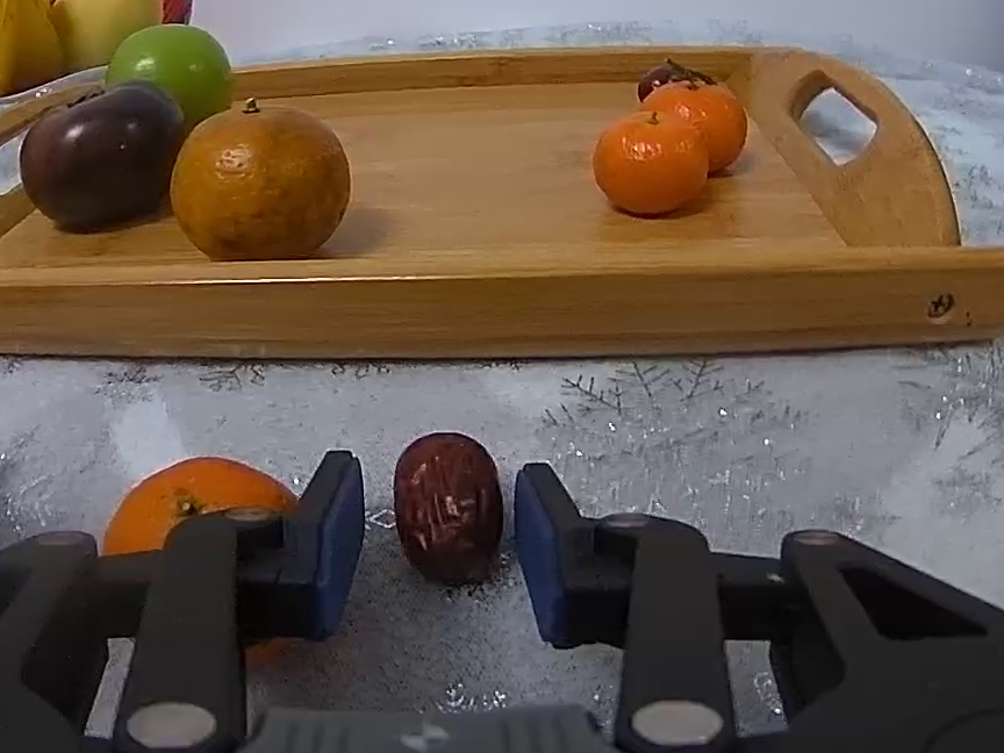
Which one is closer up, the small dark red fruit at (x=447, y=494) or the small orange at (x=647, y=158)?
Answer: the small dark red fruit
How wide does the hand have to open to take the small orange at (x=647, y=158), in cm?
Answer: 3.7cm
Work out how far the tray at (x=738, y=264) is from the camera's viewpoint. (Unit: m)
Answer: 0.200m
